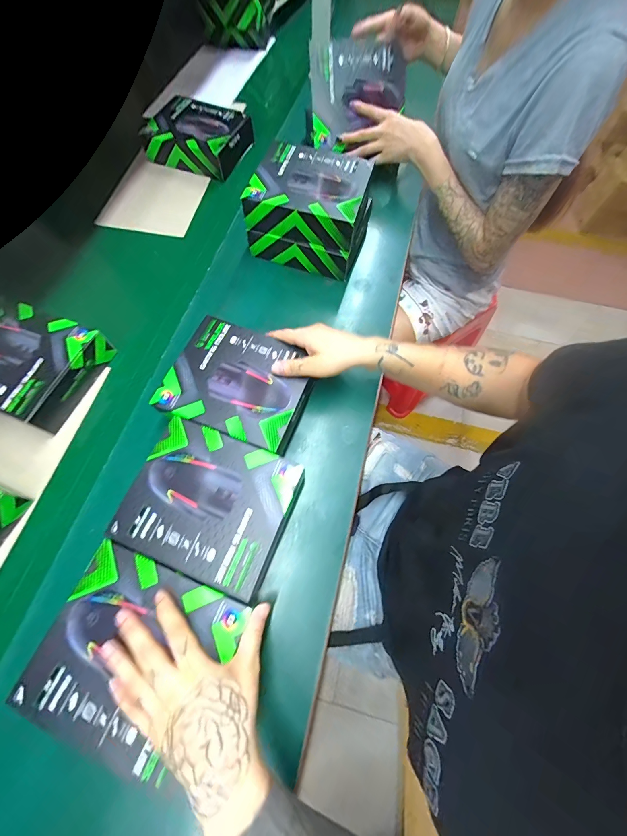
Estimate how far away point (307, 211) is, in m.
0.495
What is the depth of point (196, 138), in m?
0.644
